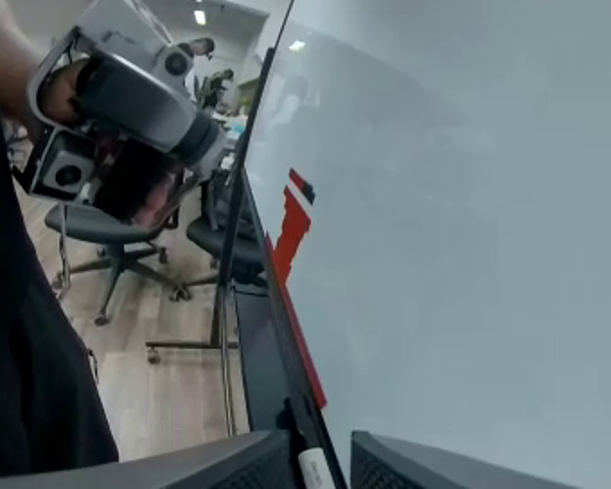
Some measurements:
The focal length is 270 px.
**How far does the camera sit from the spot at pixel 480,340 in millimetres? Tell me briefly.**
Looks like 81 millimeters.

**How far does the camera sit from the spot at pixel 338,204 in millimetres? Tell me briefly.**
Looks like 203 millimeters.

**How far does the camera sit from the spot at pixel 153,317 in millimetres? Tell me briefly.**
Looks like 1264 millimeters.

